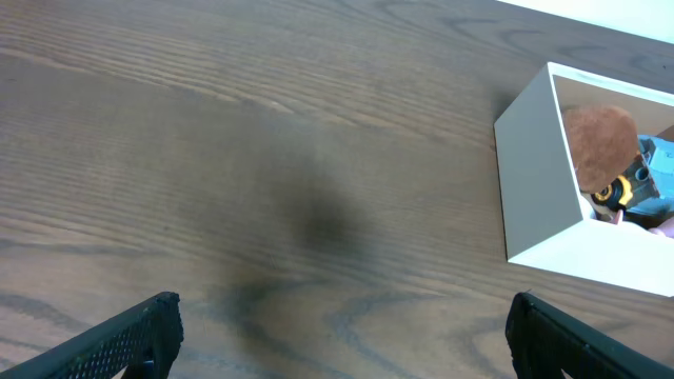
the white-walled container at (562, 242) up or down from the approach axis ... down
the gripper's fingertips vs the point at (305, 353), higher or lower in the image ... higher
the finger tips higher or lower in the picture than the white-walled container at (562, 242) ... lower
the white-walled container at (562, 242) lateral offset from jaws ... right by 19 cm
